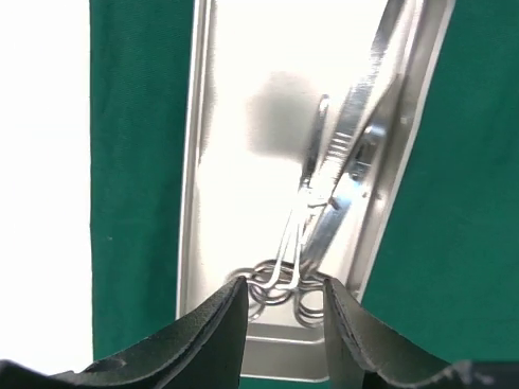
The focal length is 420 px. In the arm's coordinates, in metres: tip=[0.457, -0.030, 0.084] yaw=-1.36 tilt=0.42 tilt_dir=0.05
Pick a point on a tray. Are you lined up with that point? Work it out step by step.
Tray: pixel (280, 43)
Going straight down, the gripper lands at: (282, 209)
Error right in the picture ≈ 0.000 m
Error up in the picture ≈ 0.076 m
Picture right, in the arm's axes = (cos(yaw), sin(yaw)) = (cos(-1.36), sin(-1.36)) = (0.209, -0.978)
Picture up, in the arm's axes = (-sin(yaw), cos(yaw)) = (0.978, 0.209)
Move = error right × picture right + error up × picture up = 0.000 × (0.209, -0.978) + 0.076 × (0.978, 0.209) = (0.074, 0.016) m
New position = tip + move = (0.457, -0.030) + (0.074, 0.016) = (0.531, -0.014) m
Length of the move = √(0.074² + 0.016²) = 0.076 m
Lined up (within 0.02 m)? 0.076 ≥ 0.02, so no
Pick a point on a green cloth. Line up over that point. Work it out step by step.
Green cloth: pixel (511, 255)
Going straight down, the gripper lands at: (282, 209)
Error right in the picture ≈ 0.127 m
Error up in the picture ≈ -0.031 m
Picture right, in the arm's axes = (cos(yaw), sin(yaw)) = (cos(-1.36), sin(-1.36)) = (0.209, -0.978)
Picture up, in the arm's axes = (-sin(yaw), cos(yaw)) = (0.978, 0.209)
Move = error right × picture right + error up × picture up = 0.127 × (0.209, -0.978) + (-0.031) × (0.978, 0.209) = (-0.004, -0.131) m
New position = tip + move = (0.457, -0.030) + (-0.004, -0.131) = (0.453, -0.161) m
Length of the move = √((-0.004)² + (-0.131)²) = 0.131 m
Lined up to begin with (within 0.02 m)? 0.131 ≥ 0.02, so no
